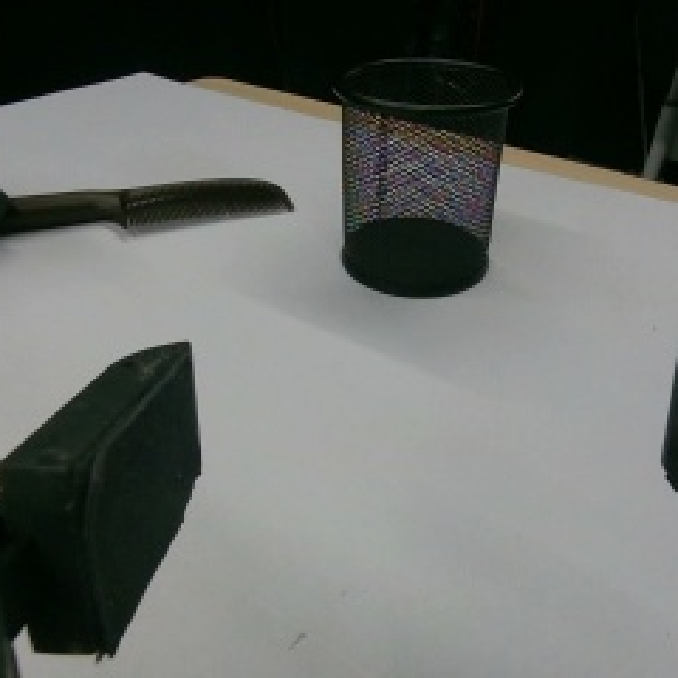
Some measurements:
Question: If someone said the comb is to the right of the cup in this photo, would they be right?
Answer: No

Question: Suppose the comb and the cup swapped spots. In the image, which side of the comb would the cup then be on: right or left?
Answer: Left

